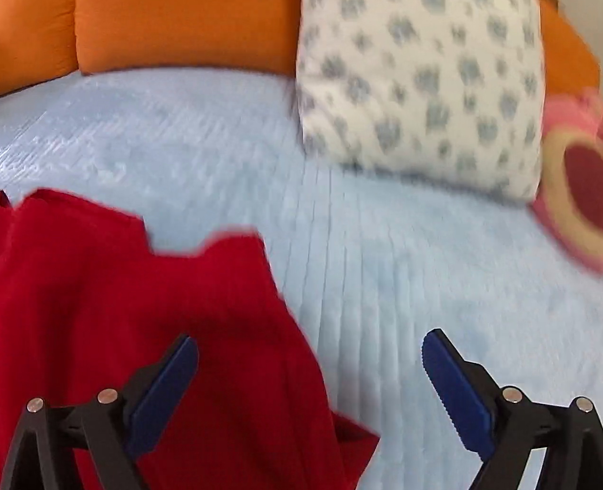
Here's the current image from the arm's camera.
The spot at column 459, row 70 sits 268 millimetres from the camera.
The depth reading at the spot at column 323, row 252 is 280 millimetres.
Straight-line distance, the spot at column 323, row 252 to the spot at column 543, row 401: 286 millimetres.
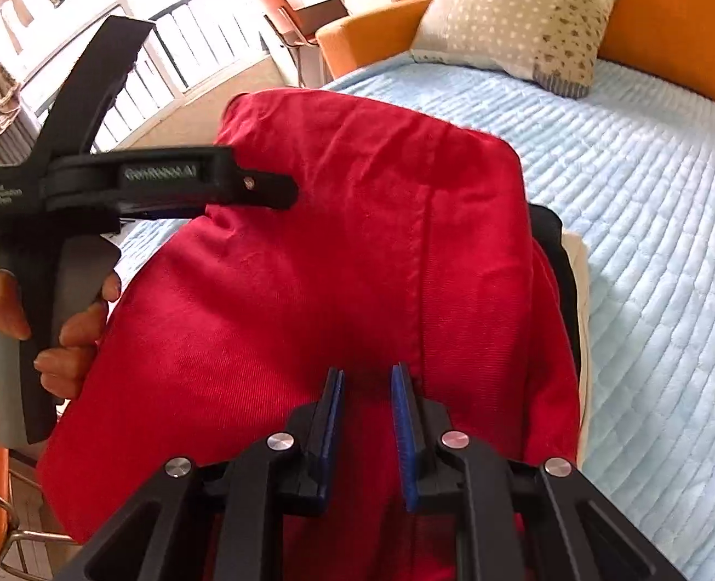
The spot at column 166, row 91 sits 1751 millimetres from the camera.
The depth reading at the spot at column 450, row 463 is 72 millimetres.
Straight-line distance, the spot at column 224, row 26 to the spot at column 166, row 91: 609 millimetres.
